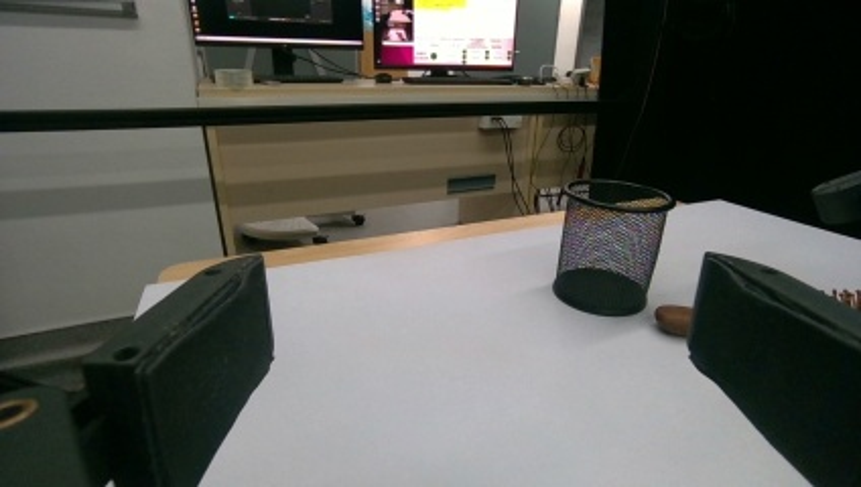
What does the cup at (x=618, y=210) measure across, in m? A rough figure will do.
Roughly 0.08 m.
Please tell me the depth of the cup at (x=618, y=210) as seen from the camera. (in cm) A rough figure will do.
Roughly 34 cm.
